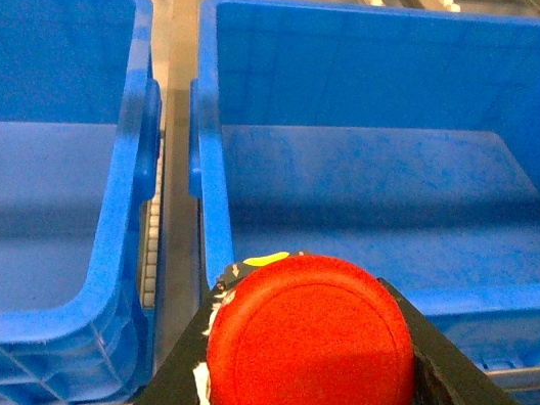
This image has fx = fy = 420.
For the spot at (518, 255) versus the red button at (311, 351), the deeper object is the spot at (518, 255).
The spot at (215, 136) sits 27 cm from the camera.
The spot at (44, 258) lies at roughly 37 cm from the camera.
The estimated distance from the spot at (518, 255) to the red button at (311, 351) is 47 cm.
